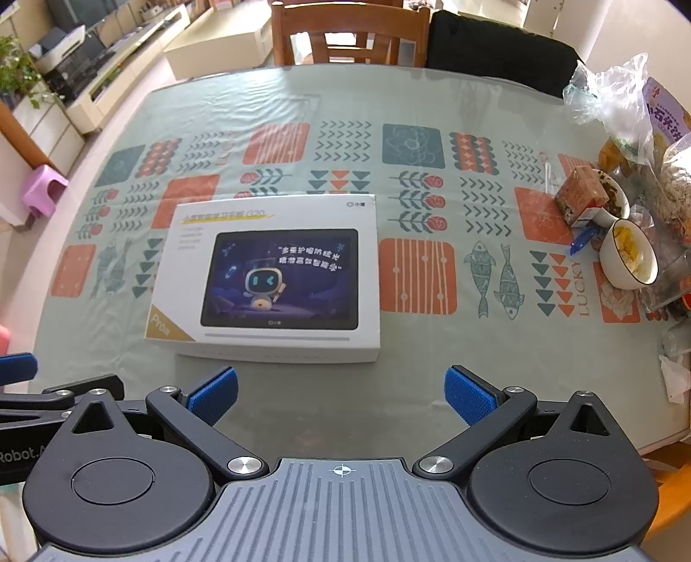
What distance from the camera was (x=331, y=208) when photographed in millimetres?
346

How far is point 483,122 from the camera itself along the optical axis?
49.9 cm

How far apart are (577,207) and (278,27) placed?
0.79 metres

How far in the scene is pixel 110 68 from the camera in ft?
5.09

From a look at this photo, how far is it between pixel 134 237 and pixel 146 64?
2.83 metres

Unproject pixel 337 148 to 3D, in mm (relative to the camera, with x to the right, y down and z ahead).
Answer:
(-9, -235, 475)

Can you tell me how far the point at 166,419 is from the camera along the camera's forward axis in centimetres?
6.9

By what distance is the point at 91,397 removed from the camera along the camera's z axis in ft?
0.23

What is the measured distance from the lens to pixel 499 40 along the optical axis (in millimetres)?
529

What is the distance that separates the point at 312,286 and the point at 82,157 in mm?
2512

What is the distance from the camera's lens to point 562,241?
0.40 m

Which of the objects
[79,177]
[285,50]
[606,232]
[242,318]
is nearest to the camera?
[242,318]

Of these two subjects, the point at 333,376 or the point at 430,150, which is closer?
the point at 333,376

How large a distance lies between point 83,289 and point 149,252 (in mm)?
145

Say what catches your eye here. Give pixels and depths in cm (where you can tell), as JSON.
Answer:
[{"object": "purple stool", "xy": [45, 189]}, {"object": "small brown carton", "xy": [581, 196], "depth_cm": 36.2}, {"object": "wooden chair", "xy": [349, 34]}, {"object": "blue pen", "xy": [582, 240], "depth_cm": 38.6}]

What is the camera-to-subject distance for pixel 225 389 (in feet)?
0.38

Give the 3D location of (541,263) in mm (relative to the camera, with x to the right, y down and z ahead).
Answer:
(280, -46, 392)

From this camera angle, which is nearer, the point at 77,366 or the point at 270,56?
the point at 77,366
